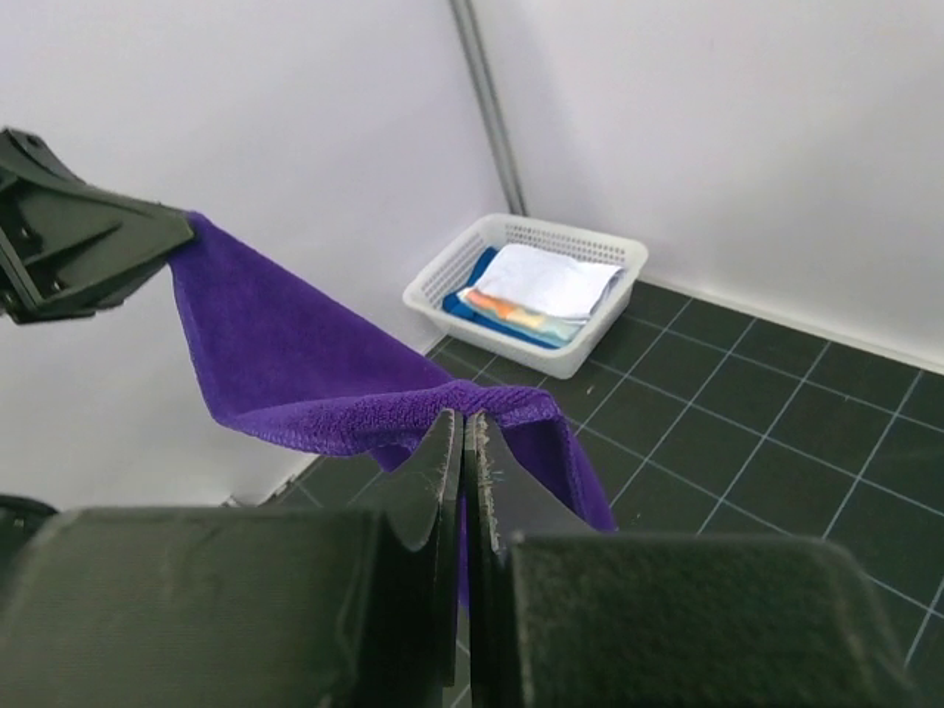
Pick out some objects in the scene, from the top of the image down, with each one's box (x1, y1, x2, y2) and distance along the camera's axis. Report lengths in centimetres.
white plastic basket: [403, 214, 648, 379]; 103.3 cm
white towel: [475, 243, 621, 319]; 97.8 cm
blue towel: [442, 246, 559, 350]; 102.7 cm

